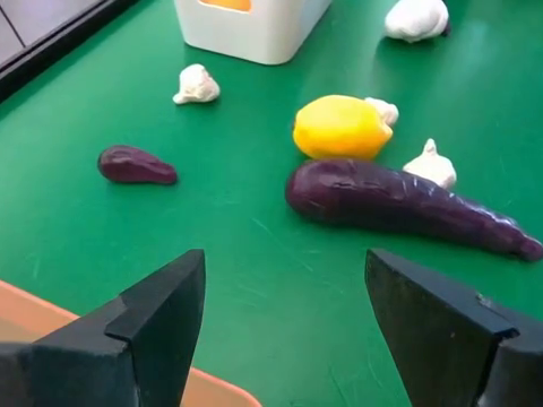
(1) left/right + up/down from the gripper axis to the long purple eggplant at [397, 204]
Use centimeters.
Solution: right: 8.1, down: 2.1
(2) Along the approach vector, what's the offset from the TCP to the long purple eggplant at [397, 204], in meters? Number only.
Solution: 0.120
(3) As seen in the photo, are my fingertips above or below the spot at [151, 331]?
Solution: above
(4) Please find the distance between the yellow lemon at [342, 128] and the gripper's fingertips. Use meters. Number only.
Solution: 0.179
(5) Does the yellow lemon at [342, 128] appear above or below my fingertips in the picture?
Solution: above
